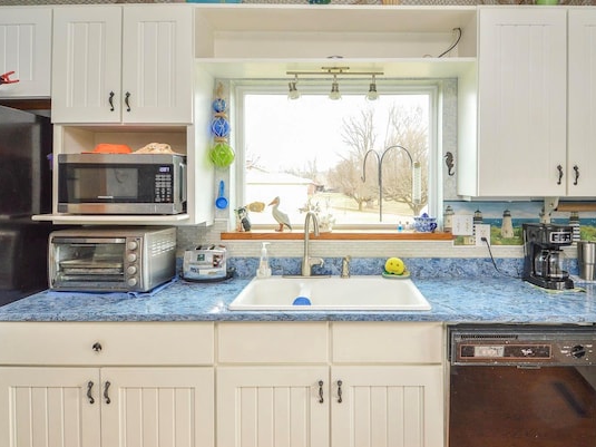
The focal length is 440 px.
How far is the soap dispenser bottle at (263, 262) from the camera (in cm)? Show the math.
Edge pixels: (264, 242), (263, 277)
Physical span: about 18.3 cm
Span in the image = sqrt((264 - 263)^2 + (277 - 242)^2) = 35 px
Distance from the camera = focal length * physical span / span in the image = 440 * 18.3 / 35 = 230.1 cm
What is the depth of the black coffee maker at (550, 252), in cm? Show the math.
Edge pixels: (548, 223), (548, 289)
Physical span: about 31.2 cm
Span in the image = 289 - 223 = 66 px
Distance from the camera = focal length * physical span / span in the image = 440 * 31.2 / 66 = 208.0 cm
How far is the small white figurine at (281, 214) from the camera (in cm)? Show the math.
Edge pixels: (278, 196), (289, 230)
Physical span: about 19.2 cm
Span in the image = sqrt((289 - 278)^2 + (230 - 196)^2) = 36 px
Distance from the camera = focal length * physical span / span in the image = 440 * 19.2 / 36 = 234.7 cm
